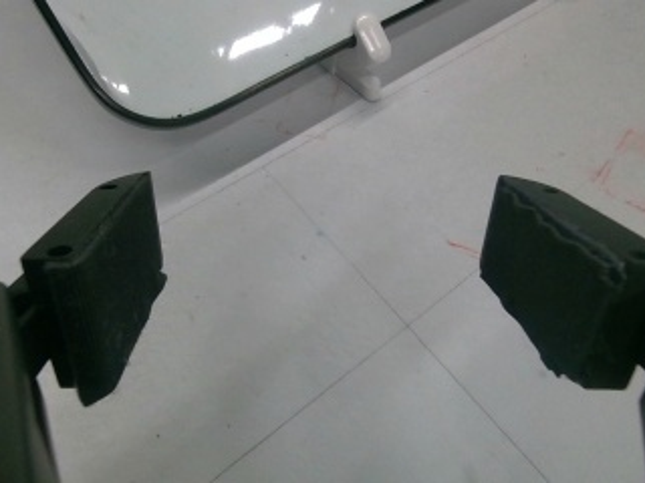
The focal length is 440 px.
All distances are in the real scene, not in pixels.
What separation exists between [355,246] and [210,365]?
0.235 feet

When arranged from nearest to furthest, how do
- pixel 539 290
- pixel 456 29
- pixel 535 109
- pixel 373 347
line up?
1. pixel 539 290
2. pixel 373 347
3. pixel 535 109
4. pixel 456 29

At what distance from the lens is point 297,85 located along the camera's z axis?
224mm

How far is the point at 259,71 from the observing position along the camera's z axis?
18.1 centimetres

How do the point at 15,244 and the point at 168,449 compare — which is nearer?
the point at 168,449

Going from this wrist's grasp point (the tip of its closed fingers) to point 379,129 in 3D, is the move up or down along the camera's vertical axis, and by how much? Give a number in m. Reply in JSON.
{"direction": "up", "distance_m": 0.049}

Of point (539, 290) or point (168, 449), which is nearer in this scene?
point (539, 290)

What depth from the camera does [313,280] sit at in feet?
0.551

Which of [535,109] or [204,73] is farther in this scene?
[535,109]

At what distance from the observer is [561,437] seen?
0.145 metres

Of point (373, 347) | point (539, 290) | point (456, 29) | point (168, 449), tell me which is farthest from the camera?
point (456, 29)

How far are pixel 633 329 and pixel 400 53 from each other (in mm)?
204

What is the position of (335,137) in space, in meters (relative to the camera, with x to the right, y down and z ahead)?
(0.006, -0.049, 0.206)

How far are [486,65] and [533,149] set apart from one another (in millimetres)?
61

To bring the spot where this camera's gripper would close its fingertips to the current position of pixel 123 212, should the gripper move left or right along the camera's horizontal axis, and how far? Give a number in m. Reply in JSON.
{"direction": "left", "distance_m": 0.038}

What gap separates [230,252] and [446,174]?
101 millimetres

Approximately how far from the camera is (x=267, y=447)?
0.448 ft

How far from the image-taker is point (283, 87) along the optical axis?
0.729 ft

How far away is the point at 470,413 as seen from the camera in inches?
5.77

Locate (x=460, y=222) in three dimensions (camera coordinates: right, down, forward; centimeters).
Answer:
(5.7, -0.8, 18.5)

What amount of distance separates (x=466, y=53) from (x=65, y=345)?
0.793 feet

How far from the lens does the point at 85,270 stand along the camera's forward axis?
2.75 inches

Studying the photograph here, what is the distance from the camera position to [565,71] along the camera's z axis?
0.783 ft

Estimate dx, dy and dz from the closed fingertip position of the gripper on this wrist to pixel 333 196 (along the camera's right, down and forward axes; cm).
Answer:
(0.6, -1.5, 8.1)

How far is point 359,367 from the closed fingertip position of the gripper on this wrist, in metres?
0.067

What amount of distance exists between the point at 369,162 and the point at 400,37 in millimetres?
94

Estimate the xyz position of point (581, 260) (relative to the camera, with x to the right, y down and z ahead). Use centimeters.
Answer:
(4.3, 0.3, 7.5)
